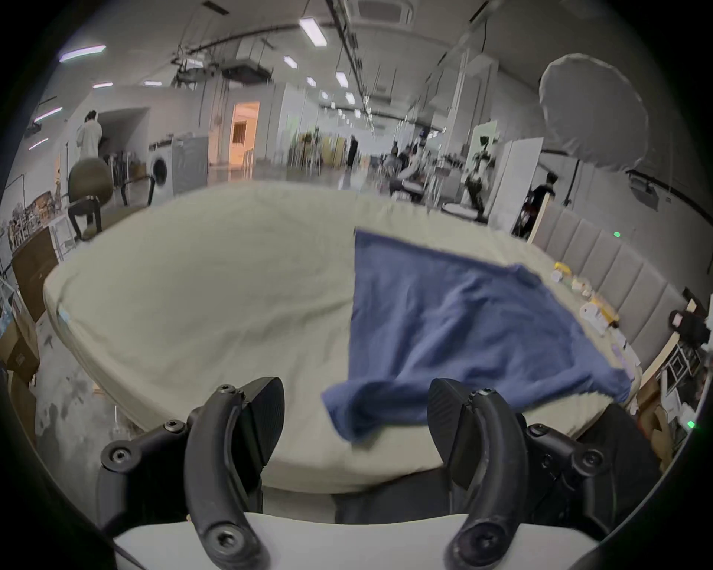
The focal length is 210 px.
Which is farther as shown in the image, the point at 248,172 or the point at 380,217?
the point at 248,172

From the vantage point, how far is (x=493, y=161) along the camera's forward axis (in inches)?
88.31

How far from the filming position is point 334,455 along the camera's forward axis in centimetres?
13.0

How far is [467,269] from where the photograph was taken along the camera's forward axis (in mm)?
460

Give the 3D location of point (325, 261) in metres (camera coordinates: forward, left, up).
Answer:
(0.374, 0.056, 0.045)

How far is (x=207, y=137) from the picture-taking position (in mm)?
1636

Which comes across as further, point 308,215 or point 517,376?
point 308,215

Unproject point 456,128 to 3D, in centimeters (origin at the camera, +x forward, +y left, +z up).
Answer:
(433.1, -273.0, 434.3)

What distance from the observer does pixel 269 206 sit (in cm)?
59.4

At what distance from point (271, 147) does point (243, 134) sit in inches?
46.33

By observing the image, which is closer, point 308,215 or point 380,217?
point 308,215

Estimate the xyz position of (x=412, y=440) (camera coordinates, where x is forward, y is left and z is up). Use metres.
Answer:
(0.148, -0.048, -0.134)

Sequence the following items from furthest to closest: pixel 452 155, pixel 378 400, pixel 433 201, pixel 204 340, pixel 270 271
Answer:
pixel 433 201 → pixel 452 155 → pixel 270 271 → pixel 204 340 → pixel 378 400

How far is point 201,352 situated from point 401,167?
4799 millimetres

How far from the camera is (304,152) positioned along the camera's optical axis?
5239mm

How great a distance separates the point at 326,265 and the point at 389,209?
560 millimetres

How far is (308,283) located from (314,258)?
81 millimetres

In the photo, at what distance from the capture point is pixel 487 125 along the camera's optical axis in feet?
9.277

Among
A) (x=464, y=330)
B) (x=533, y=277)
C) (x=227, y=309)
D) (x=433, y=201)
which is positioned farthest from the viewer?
(x=433, y=201)

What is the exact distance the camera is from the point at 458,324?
0.270 meters

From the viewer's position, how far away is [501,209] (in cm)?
273.6

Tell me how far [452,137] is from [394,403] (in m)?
6.521

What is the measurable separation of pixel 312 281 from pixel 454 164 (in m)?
3.069
